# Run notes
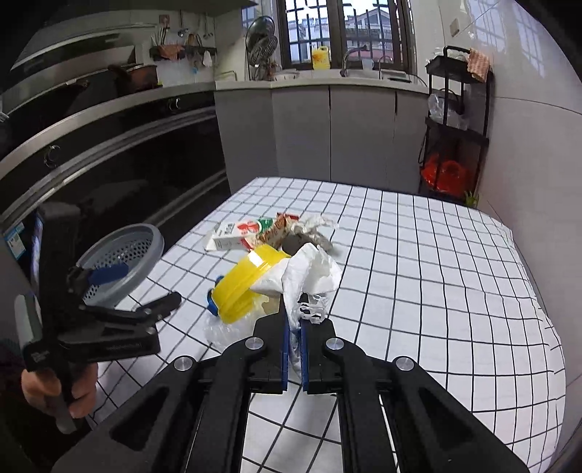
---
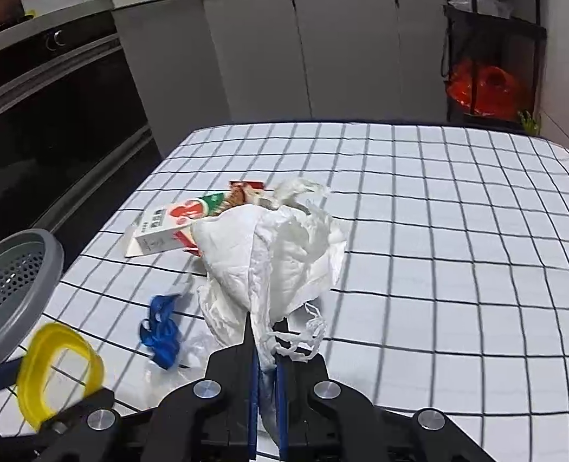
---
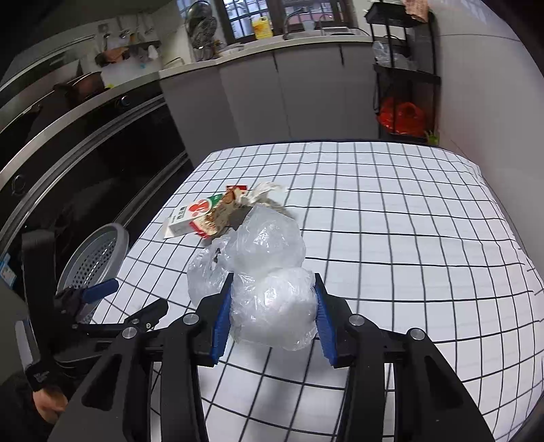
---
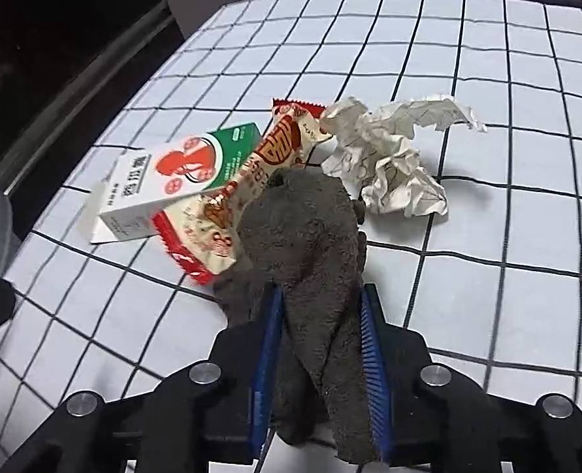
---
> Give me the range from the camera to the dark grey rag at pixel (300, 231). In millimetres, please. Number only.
119
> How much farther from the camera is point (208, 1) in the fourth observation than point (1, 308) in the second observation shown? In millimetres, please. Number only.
410
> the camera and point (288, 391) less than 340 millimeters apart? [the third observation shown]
yes
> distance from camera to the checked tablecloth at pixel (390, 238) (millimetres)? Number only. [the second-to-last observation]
242
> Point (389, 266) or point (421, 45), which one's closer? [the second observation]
point (389, 266)
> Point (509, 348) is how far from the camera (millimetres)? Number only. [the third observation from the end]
200
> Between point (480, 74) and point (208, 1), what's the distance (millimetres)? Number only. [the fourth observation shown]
796
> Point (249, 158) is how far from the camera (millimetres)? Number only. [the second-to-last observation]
481
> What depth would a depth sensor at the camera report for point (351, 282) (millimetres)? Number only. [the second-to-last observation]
215
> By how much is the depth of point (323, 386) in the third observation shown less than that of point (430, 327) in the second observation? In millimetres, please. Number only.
85
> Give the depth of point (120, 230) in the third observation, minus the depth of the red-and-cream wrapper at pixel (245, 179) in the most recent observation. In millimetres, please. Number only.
181
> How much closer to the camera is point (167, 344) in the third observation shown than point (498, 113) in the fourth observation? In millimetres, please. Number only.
158
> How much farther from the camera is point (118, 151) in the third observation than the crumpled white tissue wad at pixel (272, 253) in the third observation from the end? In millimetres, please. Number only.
416
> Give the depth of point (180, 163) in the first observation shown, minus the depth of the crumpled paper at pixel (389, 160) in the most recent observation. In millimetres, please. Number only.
523
